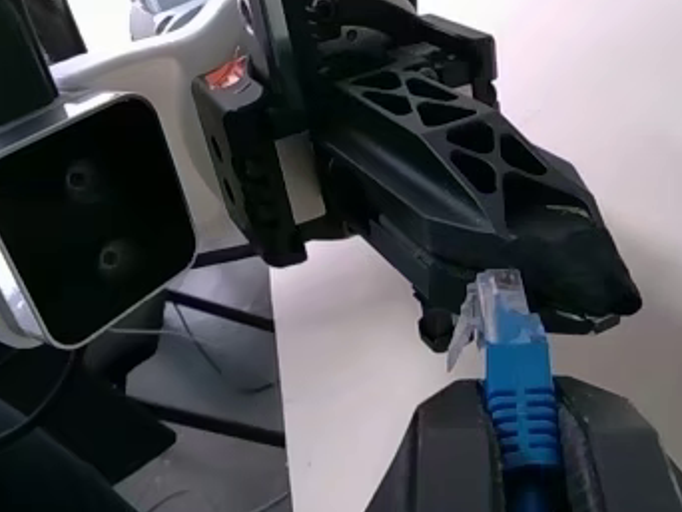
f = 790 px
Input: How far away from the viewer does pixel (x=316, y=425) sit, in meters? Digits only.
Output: 0.285
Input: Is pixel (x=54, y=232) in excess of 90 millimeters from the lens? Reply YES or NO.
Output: YES.
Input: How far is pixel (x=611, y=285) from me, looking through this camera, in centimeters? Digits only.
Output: 11.2
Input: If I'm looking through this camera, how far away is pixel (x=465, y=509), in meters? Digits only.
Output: 0.067
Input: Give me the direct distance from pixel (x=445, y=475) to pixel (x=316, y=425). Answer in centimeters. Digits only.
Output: 21.9
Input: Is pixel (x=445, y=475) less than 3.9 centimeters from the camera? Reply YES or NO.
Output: NO.
